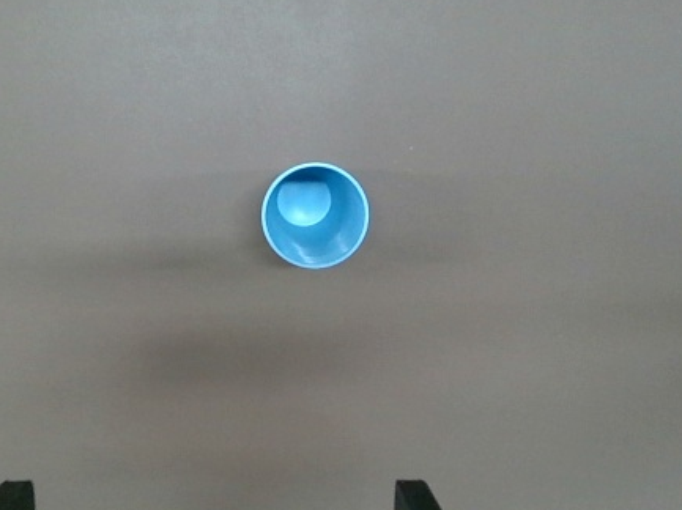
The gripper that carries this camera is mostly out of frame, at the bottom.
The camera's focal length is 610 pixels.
In this image, is the blue cup at (315, 210) less than 820 millimeters from the tips of the fingers?
(A) No (B) Yes
Answer: (B)
